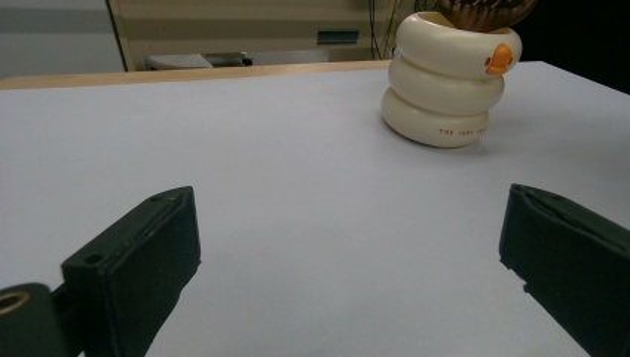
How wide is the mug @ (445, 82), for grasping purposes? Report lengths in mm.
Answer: Width-wise, the mug @ (445, 82) comes in at 99 millimeters.
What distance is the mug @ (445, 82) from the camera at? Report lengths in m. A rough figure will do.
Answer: The mug @ (445, 82) appears at a camera distance of 0.26 meters.
